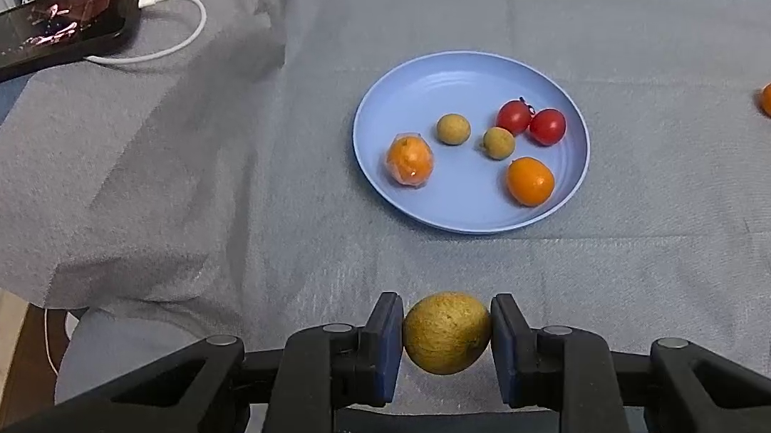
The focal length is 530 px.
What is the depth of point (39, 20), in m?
0.284
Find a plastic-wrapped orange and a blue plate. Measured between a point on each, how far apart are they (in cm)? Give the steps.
Plastic-wrapped orange: at (411, 156), depth ≈ 39.7 cm
Blue plate: at (466, 198), depth ≈ 41.5 cm
Offset in the image plane ≈ 5.3 cm
Depth offset = 41.5 − 39.7 = 1.8 cm
Total distance = √(offset in the image plane² + depth offset²) = √(5.3² + 1.8²) = 5.6 cm
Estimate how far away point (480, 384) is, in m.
0.339
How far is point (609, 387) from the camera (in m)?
0.081
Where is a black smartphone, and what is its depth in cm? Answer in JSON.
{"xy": [94, 18], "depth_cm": 28.8}
